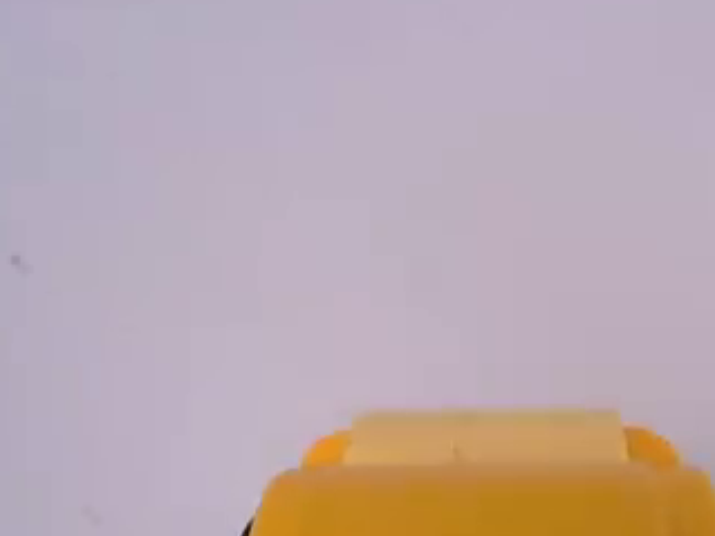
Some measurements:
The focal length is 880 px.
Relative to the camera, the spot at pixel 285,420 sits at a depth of 0.201 m.
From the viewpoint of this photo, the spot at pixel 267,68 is 0.234 m away.
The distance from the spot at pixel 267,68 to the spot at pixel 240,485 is 0.105 m.
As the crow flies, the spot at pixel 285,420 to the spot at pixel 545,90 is 0.104 m.
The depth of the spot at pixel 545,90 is 0.224 m.
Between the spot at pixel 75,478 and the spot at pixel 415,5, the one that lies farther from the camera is the spot at pixel 415,5.
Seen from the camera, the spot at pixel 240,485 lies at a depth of 0.196 m.
